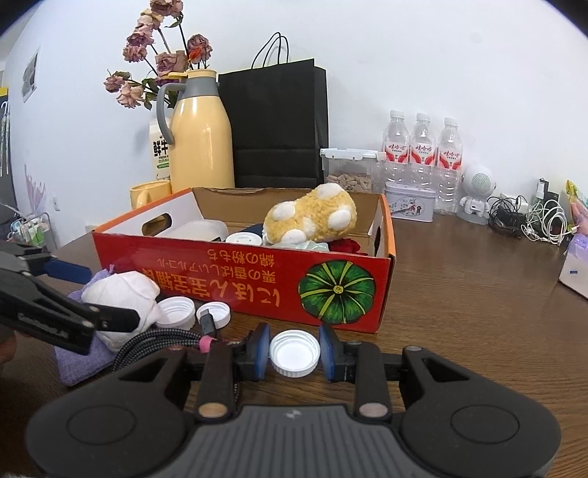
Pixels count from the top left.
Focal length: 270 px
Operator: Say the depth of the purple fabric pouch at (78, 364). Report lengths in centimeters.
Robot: 16.3 centimetres
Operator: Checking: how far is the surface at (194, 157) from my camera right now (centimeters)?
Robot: 47.6 centimetres
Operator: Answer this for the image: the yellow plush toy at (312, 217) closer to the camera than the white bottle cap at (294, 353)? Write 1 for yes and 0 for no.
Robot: 0
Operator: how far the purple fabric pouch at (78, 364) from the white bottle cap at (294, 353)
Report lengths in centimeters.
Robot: 18.6 centimetres
